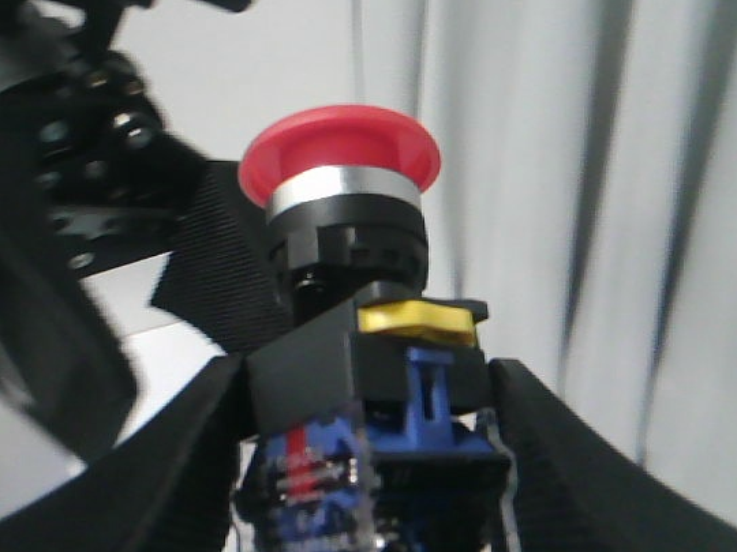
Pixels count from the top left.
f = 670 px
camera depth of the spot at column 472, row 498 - 2.9 inches
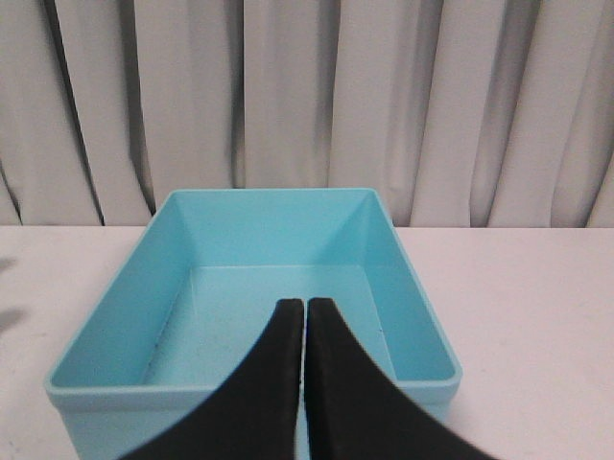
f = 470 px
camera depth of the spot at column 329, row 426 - 2.6 inches
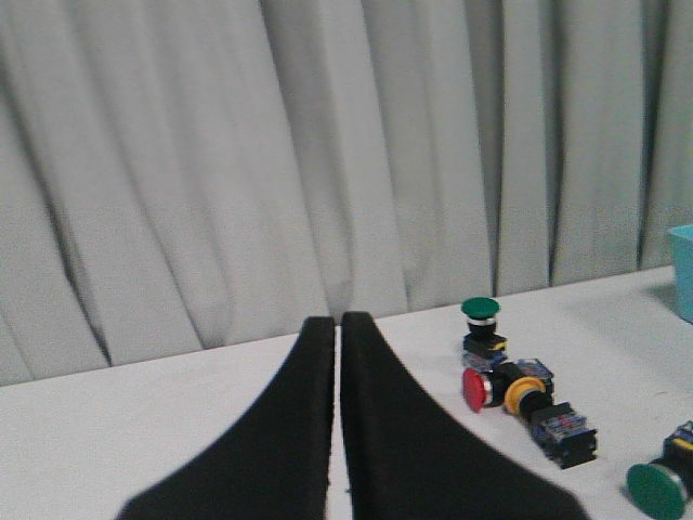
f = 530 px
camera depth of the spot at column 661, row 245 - 27.1 inches
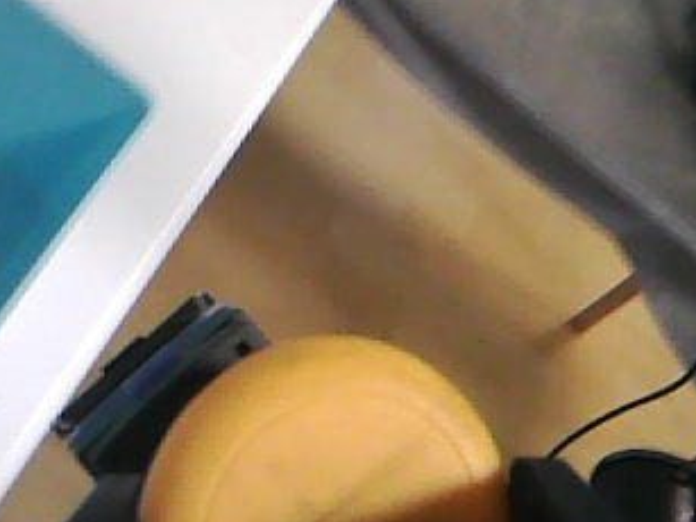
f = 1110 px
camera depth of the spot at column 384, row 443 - 3.8 inches
